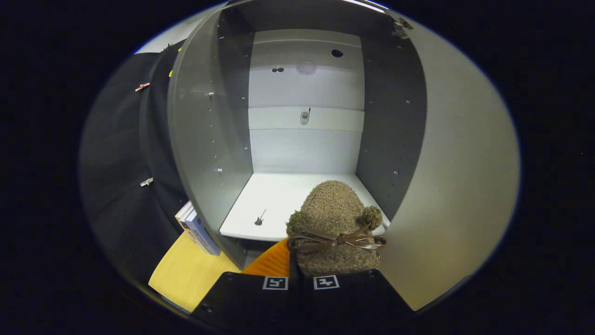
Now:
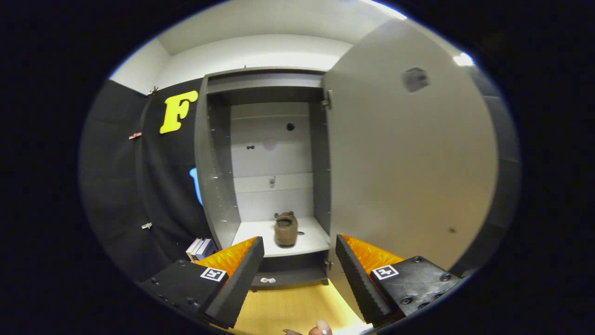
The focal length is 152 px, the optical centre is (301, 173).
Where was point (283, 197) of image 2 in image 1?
[319, 140]
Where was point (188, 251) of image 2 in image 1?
[178, 216]
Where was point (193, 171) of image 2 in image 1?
hidden
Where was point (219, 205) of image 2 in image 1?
[211, 142]
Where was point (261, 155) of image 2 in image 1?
[292, 80]
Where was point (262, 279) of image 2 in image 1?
hidden
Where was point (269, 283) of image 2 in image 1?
hidden
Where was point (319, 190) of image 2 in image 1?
[374, 135]
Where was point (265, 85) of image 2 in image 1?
out of view
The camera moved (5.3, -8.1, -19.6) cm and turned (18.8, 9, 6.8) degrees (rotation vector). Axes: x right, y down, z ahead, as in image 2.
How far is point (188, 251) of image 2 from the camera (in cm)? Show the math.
Match in image 1: (178, 216)
Lens distortion: too large to triangulate
Depth by eye ≈ 42.0 cm
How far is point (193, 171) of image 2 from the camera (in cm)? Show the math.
Match in image 1: hidden, so can't triangulate
Depth by eye ≈ 68.3 cm
